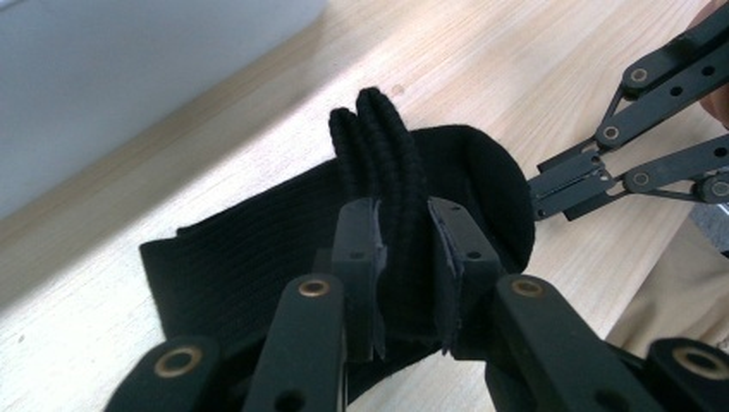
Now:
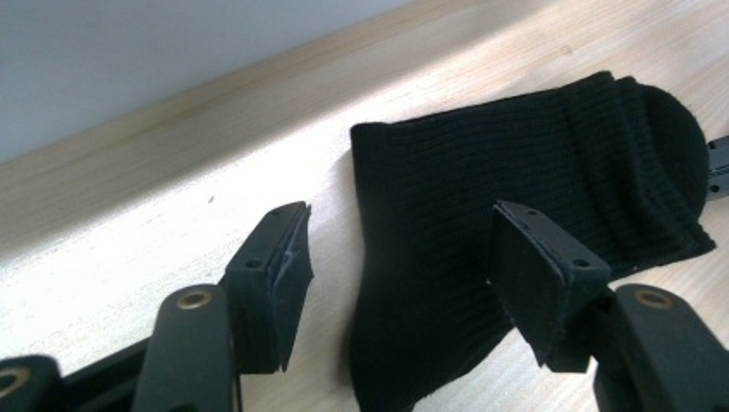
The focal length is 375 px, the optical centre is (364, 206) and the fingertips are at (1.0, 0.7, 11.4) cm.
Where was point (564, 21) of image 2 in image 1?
[394, 59]
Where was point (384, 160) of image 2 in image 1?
[177, 268]
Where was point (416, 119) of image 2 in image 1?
[224, 211]
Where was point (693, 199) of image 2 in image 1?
[520, 228]
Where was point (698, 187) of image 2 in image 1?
[523, 216]
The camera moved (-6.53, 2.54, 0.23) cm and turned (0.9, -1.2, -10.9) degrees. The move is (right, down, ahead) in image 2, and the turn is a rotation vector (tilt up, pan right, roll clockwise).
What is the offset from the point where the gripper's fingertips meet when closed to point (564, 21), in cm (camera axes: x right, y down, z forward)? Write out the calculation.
Match in image 1: (394, 59)
Lens distortion: small
With the camera's turn undone = (394, 59) rotated by (-0.9, 1.2, 10.9) degrees = (428, 74)
Parallax in x = 428 − 564 = -136 px
Pixels from centre = 428 − 364 = 64 px
Depth = (focal length × move right − pixels from centre × move ahead) / parallax = (375 × (-6.53) − 64 × 0.23) / (-136) = (-2448.75 − 14.72) / (-136) = -2463.47 / (-136) = 18.1 cm
Right of the camera ≈ 9.8 cm
Down from the camera ≈ -9.1 cm
From the fingertips = (right, down, depth) − fingertips = (9.8, -9.1, 18.1) − (1.0, 0.7, 11.4) = (8.8, -9.8, 6.7) cm
Would the fingertips close on that exact spot? no
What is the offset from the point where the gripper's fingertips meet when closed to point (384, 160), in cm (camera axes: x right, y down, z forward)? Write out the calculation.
Match in image 1: (177, 268)
Lens distortion: small
With the camera's turn undone = (177, 268) rotated by (-0.9, 1.2, 10.9) degrees = (178, 238)
Parallax in x = 178 − 384 = -206 px
Pixels from centre = 178 − 364 = -186 px
Depth = (focal length × move right − pixels from centre × move ahead) / parallax = (375 × (-6.53) − (-186) × 0.23) / (-206) = (-2448.75 − (-42.78)) / (-206) = -2405.97 / (-206) = 11.7 cm
Right of the camera = (x − centre x) × depth / focal length = (384 − 364) × 11.7 / 375 = 0.6 cm
Down from the camera = (y − centre y) × depth / focal length = (160 − 206) × 11.7 / 375 = -1.4 cm
From the fingertips = (right, down, depth) − fingertips = (0.6, -1.4, 11.7) − (1.0, 0.7, 11.4) = (-0.4, -2.1, 0.3) cm
Would the fingertips close on that exact spot? no
